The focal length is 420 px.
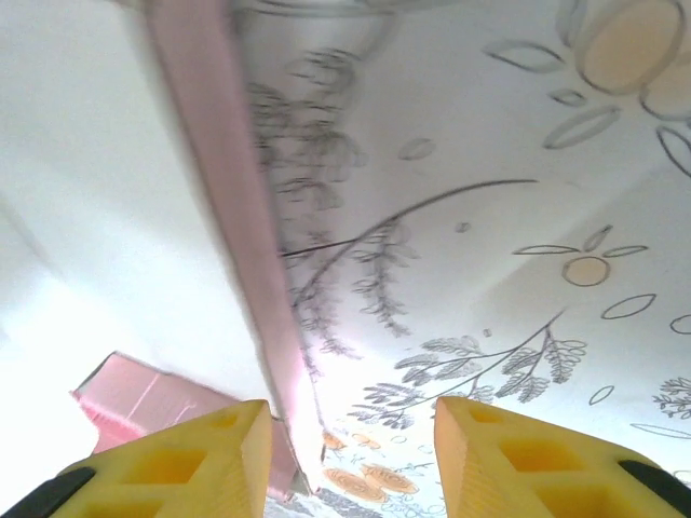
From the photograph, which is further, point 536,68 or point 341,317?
point 341,317

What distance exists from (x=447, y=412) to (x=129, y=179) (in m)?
0.103

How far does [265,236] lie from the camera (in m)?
0.114

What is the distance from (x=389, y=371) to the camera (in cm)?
14.1

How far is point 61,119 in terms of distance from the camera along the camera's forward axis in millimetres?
114

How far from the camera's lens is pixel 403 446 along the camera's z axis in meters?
0.179

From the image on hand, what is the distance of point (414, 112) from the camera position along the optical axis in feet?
0.249

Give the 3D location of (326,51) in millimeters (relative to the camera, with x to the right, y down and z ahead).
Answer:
(-4, -37, 74)

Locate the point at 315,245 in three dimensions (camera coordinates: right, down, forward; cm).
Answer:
(-0.9, -0.3, 11.2)

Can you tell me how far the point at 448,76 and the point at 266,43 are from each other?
3.5 centimetres

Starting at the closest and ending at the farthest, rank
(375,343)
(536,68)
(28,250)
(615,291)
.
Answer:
(536,68) → (615,291) → (375,343) → (28,250)

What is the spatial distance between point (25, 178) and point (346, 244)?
12.2cm

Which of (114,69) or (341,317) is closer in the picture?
(114,69)

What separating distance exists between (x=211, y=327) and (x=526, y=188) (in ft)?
0.432

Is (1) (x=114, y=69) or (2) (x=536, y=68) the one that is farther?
(1) (x=114, y=69)

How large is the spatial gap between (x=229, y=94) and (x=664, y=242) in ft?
0.289

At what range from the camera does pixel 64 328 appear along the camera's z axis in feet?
0.711

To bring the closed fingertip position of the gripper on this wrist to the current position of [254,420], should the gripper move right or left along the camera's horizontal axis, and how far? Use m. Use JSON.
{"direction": "left", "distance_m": 0.019}

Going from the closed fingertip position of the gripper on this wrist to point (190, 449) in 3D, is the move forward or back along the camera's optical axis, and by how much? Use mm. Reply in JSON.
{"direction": "back", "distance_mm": 23}

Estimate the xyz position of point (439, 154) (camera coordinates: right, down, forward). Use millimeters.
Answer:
(17, -20, 80)

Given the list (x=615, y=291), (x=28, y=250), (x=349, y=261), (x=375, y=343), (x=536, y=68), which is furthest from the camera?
(x=28, y=250)

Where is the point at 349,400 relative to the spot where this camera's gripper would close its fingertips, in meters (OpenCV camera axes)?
(-0.001, 0.022, 0.076)

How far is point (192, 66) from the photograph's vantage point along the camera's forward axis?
0.271 feet

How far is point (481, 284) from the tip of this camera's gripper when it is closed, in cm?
4.2

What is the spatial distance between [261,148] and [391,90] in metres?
0.035

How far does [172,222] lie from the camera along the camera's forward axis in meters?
0.124

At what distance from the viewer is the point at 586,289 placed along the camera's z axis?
87mm
